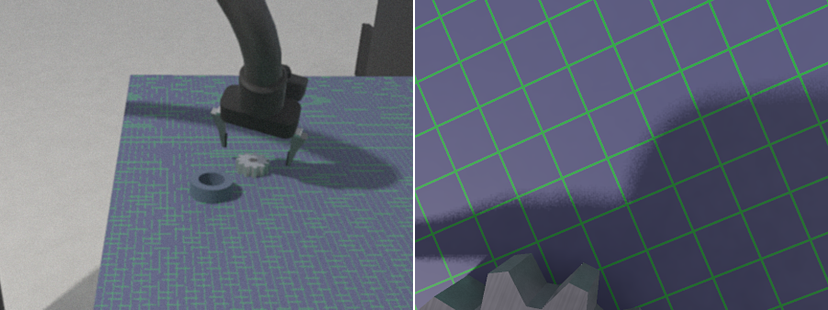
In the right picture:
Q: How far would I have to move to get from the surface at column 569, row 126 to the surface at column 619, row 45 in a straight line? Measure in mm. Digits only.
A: 16
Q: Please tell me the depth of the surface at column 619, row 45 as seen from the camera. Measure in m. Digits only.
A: 0.094
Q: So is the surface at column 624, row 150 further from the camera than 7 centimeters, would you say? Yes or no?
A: Yes.
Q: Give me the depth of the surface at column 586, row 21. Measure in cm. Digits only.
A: 9.4
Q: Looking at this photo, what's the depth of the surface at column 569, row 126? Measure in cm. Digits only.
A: 9.5
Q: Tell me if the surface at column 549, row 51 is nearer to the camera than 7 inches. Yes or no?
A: Yes.
